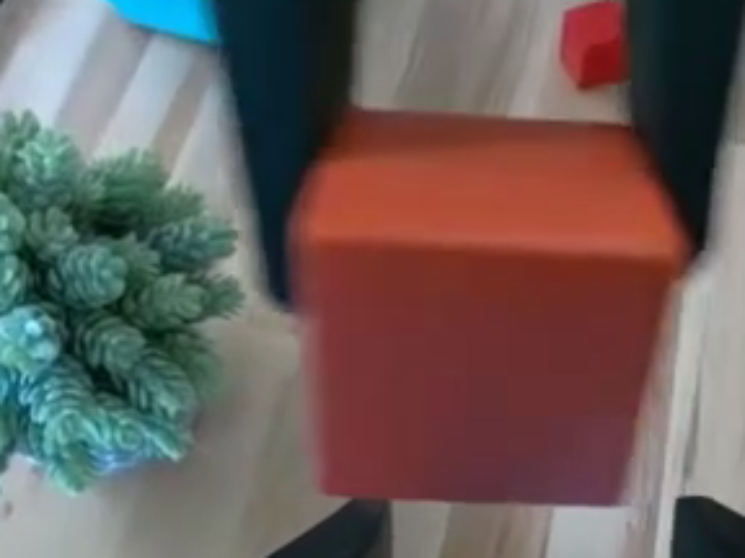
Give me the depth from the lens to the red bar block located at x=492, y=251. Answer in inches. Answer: Maybe 2.7 in.
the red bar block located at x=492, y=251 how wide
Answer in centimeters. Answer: 3.0 cm or so.
